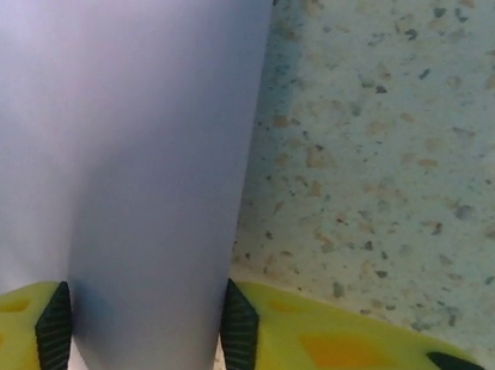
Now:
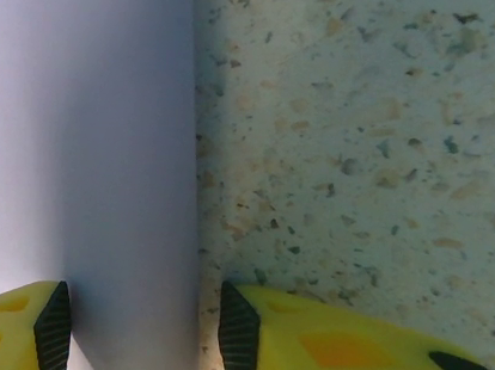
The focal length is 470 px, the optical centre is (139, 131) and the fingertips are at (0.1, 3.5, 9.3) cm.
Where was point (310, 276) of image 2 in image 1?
[389, 301]
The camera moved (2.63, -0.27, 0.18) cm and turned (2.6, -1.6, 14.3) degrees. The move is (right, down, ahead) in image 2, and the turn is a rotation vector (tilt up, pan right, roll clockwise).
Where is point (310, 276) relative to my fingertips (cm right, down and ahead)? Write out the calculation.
In image 1: (389, 301)
Lens distortion: small
Corrected for the turn = (389, 301) rotated by (-2.6, 1.6, -14.3) degrees = (448, 257)
Disparity in x = 448 - 310 = 138 px
Pixels from centre = 448 - 139 = 309 px
Depth = (focal length · move right - pixels from centre · move ahead) / disparity = (470 · 2.63 - 309 · 0.18) / 138 = (1236.1 - 55.62) / 138 = 1180.48 / 138 = 8.6 cm
Right of the camera = (x - centre x) · depth / focal length = (310 - 139) · 8.6 / 470 = 3.1 cm
Down from the camera = (y - centre y) · depth / focal length = (276 - 131) · 8.6 / 470 = 2.7 cm
From the fingertips = (right, down, depth) - fingertips = (3.1, 2.7, 8.6) - (0.1, 3.5, 9.3) = (3.0, -0.8, -0.7) cm
Between the fingers? maybe
